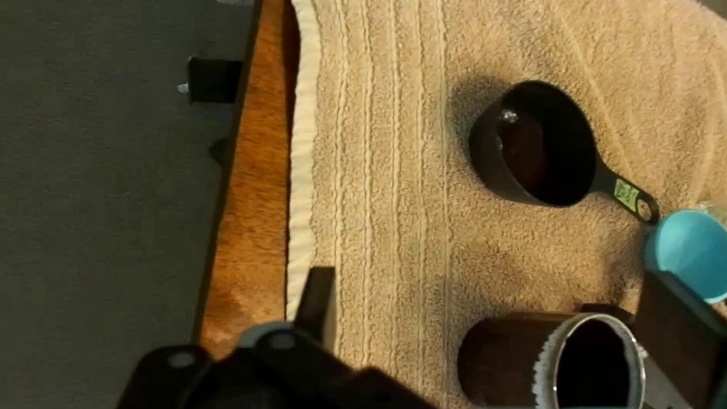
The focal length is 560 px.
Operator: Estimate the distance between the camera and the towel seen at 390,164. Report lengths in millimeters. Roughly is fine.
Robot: About 347 mm.
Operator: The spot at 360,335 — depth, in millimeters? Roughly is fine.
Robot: Maybe 323 mm.
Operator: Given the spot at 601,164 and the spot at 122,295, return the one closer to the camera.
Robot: It looks like the spot at 601,164 is nearer.
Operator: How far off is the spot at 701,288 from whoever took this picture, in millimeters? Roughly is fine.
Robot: The spot at 701,288 sits about 407 mm away.
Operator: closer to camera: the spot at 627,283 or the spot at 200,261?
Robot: The spot at 627,283.
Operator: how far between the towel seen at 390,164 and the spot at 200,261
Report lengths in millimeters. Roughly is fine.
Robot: Best guess: 771 mm.
